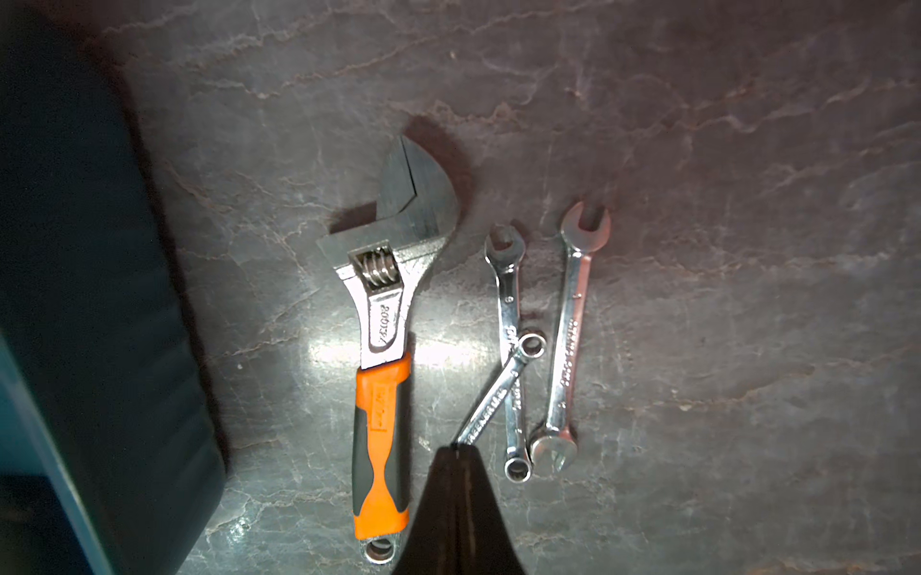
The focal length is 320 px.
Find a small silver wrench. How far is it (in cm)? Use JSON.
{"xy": [554, 448], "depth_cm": 15.9}
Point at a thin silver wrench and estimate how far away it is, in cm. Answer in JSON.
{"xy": [532, 344], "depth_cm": 14.9}
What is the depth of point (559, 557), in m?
0.185
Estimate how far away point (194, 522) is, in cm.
13.4
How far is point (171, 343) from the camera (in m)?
0.129
